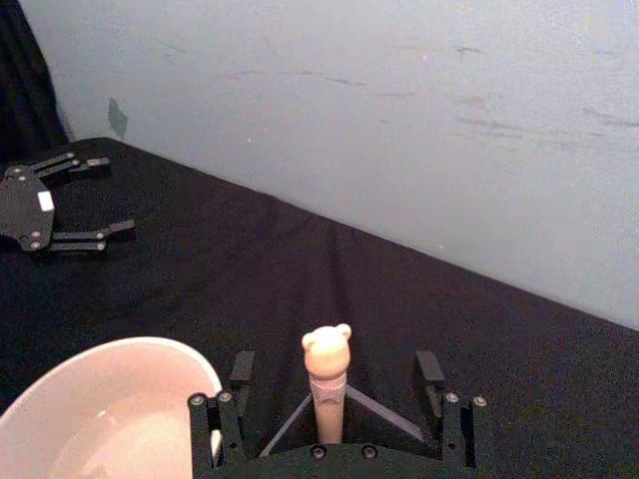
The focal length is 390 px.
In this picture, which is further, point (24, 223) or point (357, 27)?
point (357, 27)

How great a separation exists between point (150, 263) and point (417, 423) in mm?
332

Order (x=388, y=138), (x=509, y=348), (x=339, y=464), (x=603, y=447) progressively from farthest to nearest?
(x=388, y=138), (x=509, y=348), (x=603, y=447), (x=339, y=464)

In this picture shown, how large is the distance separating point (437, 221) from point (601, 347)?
0.189 meters

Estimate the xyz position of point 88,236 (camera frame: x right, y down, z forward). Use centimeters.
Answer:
(-17.7, -0.3, 30.2)

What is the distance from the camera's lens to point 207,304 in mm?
398

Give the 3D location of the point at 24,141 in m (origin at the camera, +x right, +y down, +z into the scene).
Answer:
(-0.601, -0.203, 0.800)

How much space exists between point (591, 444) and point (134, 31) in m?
0.713

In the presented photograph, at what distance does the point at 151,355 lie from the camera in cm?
27.4

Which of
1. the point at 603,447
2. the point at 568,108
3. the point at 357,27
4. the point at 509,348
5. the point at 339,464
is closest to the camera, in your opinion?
the point at 339,464

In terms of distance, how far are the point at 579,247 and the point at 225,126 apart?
0.458m

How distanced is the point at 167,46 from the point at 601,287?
603 millimetres

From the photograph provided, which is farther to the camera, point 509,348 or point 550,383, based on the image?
point 509,348

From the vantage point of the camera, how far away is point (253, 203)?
554 mm

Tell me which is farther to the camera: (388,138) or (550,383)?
(388,138)

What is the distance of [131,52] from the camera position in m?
0.600

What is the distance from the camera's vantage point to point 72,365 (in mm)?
258

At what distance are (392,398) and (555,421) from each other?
121 millimetres

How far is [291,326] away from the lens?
372 millimetres

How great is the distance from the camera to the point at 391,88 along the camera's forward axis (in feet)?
1.284

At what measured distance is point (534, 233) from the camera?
14.96 inches

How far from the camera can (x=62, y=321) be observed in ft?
1.254

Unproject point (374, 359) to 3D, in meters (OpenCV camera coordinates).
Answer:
(0.050, 0.104, 0.340)
